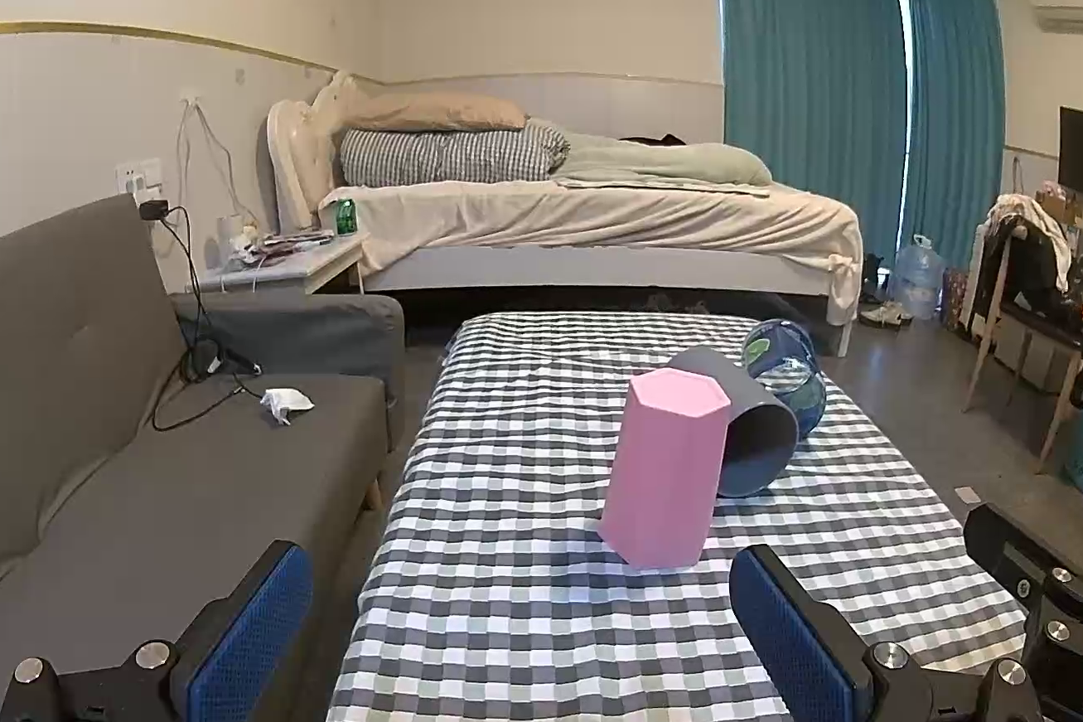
Imagine wiping the image blank with a sideways stroke beginning at the left border. Does the grey round cup @ <761, 434> vanish ahead of the centre point?

no

If the robot turned its wrist camera as little as possible so that the grey round cup @ <761, 434> ended up dead centre, would it turn left or right?

right

